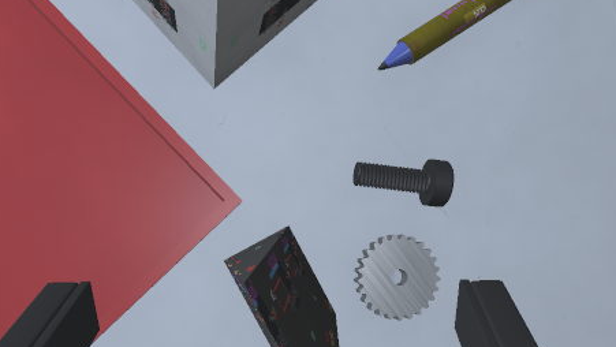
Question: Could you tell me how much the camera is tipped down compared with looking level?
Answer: 78°

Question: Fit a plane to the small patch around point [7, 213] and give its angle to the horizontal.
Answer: 0°

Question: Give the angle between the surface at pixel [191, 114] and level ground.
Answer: 0°

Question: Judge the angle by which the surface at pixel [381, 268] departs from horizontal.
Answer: 0°

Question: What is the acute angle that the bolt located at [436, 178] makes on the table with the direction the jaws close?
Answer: 6°

